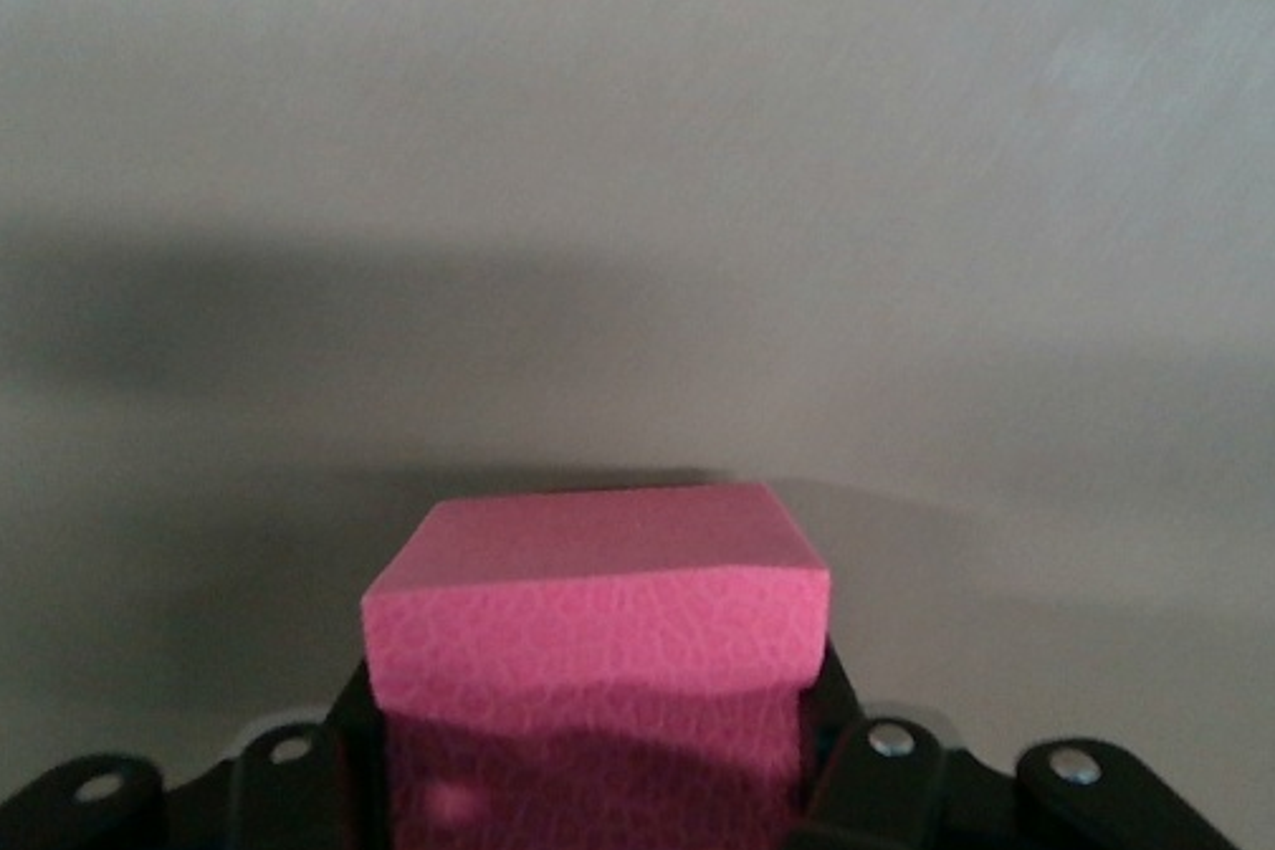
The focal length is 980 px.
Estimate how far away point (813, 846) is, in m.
0.09
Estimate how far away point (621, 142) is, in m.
0.20
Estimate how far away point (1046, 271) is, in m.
0.19
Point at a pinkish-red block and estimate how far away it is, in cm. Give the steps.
Pixel: (593, 659)
Opposite edges: (375, 685), (805, 685)
Apparent size = 805 - 375 = 430 px
Physical size ≈ 5.5 cm
Distance from the camera = focal length · physical size / apparent size = 980 · 5.5 / 430 = 12.5 cm
